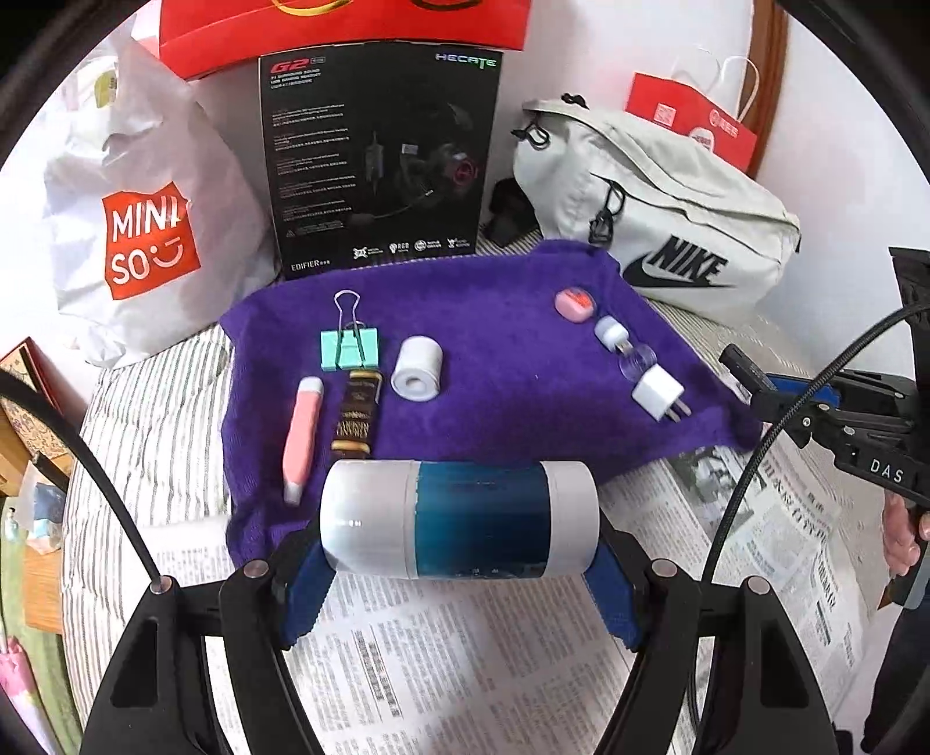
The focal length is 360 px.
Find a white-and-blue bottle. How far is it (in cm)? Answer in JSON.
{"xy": [459, 518], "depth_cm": 8.6}
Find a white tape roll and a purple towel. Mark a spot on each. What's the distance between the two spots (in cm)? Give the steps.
White tape roll: pixel (417, 368), depth ≈ 21.4 cm
Purple towel: pixel (512, 395), depth ≈ 24.2 cm
Difference across the image ≈ 6.3 cm
Depth difference = 24.2 − 21.4 = 2.8 cm
Total distance = √(difference across the image² + depth difference²) = √(6.3² + 2.8²) = 6.9 cm
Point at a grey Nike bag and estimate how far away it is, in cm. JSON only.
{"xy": [657, 191], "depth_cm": 28.1}
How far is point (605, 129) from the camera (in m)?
0.23
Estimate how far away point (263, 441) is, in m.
0.18
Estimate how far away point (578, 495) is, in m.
0.09
